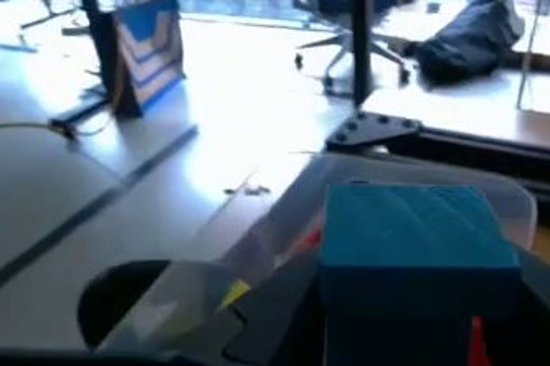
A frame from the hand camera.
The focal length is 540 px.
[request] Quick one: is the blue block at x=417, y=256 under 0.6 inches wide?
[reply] no
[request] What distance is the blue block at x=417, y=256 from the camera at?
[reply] 8.1 centimeters
